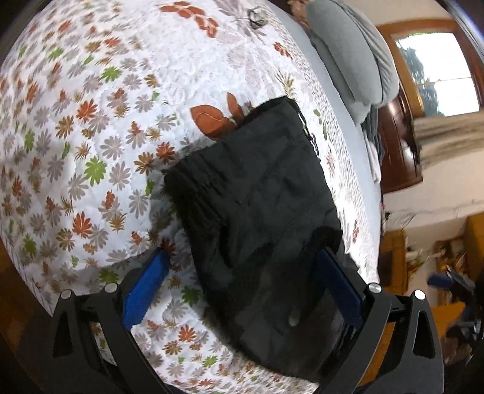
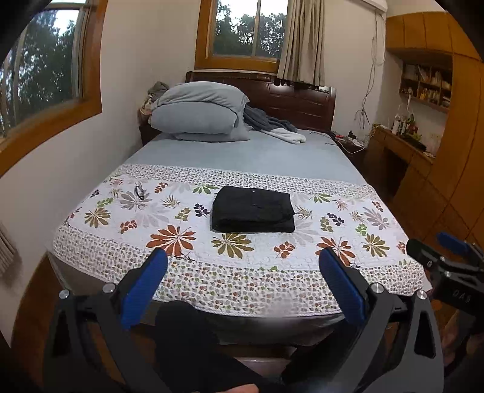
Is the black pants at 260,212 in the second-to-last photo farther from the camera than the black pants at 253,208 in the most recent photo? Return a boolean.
False

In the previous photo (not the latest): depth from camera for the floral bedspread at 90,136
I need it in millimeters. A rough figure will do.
72 millimetres

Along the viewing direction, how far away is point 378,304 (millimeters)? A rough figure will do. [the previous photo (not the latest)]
51 millimetres

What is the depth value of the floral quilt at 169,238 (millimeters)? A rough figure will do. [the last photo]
619 millimetres

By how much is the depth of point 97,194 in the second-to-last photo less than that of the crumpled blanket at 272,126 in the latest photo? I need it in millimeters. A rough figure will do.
1597 millimetres

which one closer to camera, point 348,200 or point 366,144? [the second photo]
Point 348,200

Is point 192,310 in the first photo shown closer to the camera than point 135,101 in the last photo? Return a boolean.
True

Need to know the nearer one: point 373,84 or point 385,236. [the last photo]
Point 385,236

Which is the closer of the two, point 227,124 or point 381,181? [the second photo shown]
Point 227,124

